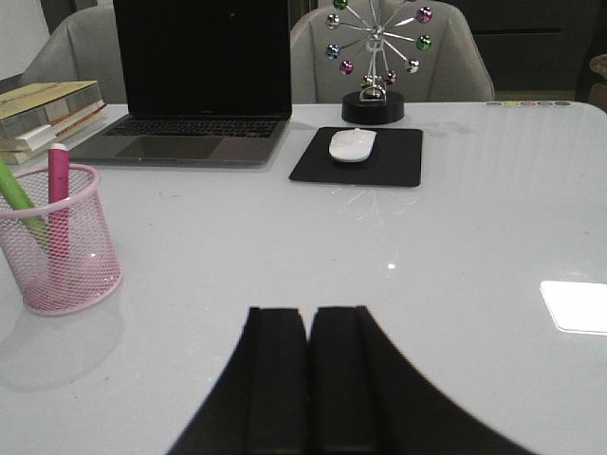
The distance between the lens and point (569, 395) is 297 mm.
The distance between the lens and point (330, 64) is 1011 mm.
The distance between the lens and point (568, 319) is 355 mm.
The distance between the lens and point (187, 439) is 73 mm.
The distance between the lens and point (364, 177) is 588 mm.
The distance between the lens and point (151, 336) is 361 mm.
